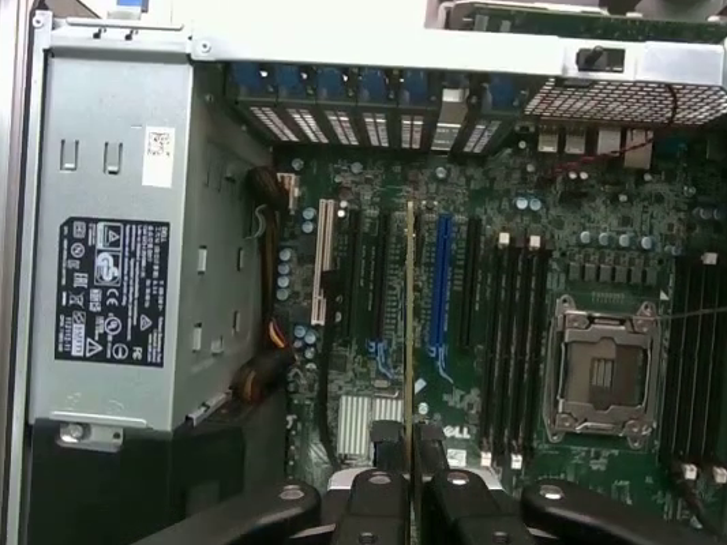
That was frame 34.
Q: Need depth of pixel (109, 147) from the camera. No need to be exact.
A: 0.24 meters.
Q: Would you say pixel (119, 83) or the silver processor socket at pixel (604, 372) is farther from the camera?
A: The silver processor socket at pixel (604, 372).
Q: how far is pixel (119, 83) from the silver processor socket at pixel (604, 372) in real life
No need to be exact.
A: 0.34 meters.
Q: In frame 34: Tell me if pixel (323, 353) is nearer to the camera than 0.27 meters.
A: No.
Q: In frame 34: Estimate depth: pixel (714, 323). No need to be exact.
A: 0.36 meters.
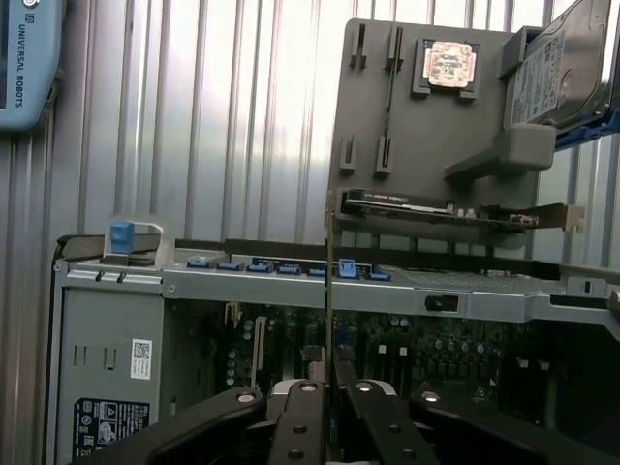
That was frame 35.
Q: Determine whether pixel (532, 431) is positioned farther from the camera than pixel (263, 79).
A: No.
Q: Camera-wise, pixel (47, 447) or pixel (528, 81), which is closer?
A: Pixel (47, 447).
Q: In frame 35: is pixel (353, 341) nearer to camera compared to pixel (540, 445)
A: No.
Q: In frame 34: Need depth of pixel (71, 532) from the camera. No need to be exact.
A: 0.24 meters.
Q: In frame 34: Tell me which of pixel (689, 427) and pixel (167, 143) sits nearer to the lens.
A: Pixel (167, 143).
